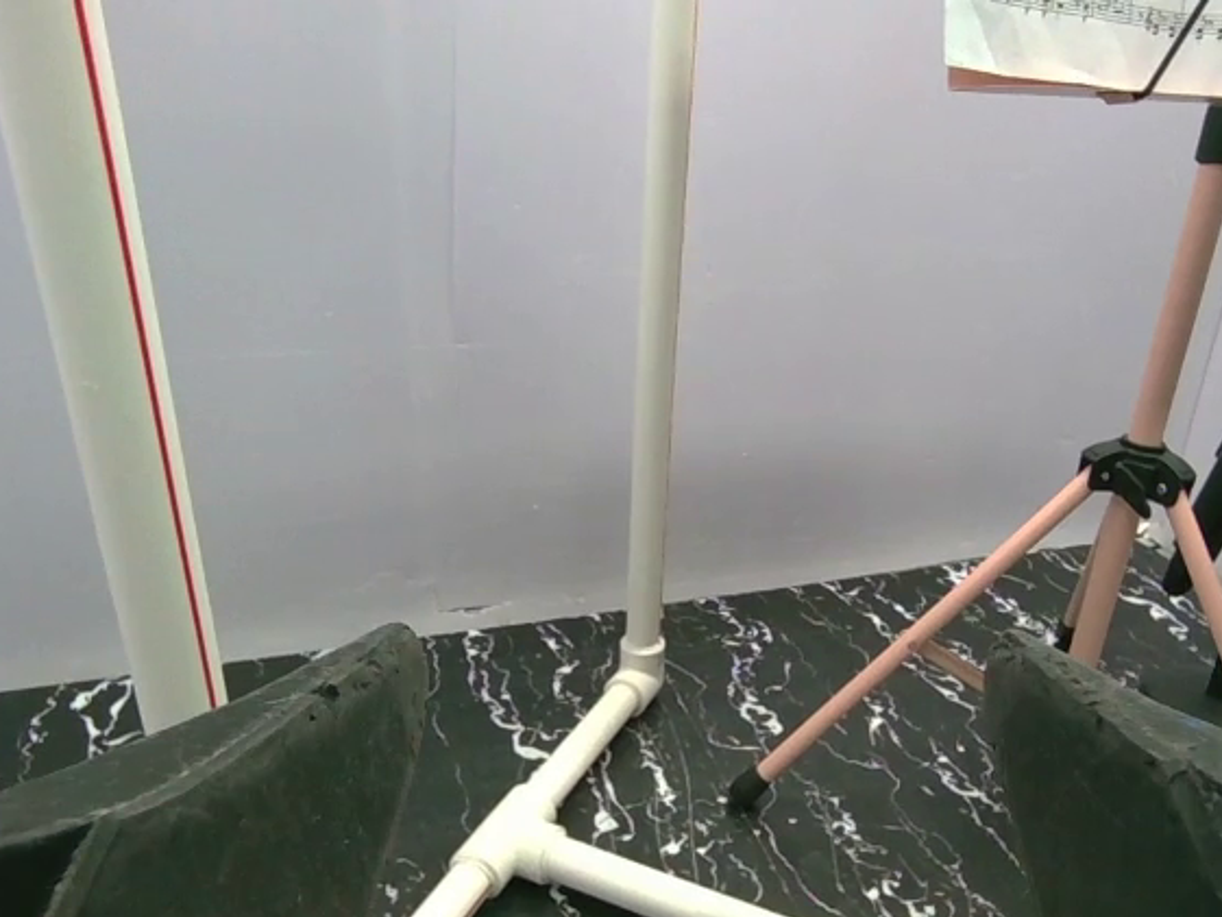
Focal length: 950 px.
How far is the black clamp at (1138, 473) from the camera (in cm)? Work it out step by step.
Real span ≈ 5.4 cm
Opposite edges: (1091, 447), (1176, 495)
Apparent span = √((1176 - 1091)² + (495 - 447)²) = 98 px
Depth = focal length × real span / apparent span = 950 × 5.4 / 98 = 52.3 cm
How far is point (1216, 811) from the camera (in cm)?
8.2
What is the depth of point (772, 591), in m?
0.893
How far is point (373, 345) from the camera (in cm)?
70.5
